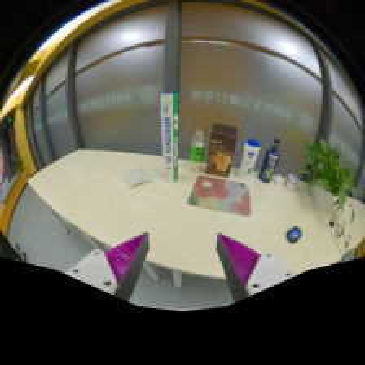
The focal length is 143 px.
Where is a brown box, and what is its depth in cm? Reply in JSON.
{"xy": [222, 150], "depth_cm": 61.3}
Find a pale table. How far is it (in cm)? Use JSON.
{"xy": [114, 196], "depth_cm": 57.0}
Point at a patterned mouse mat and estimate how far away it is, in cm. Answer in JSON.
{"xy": [220, 196], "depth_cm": 58.0}
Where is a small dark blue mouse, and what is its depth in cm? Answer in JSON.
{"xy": [295, 235], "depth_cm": 36.2}
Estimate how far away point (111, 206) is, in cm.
52.4
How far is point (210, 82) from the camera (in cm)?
60.9
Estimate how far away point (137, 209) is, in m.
0.52
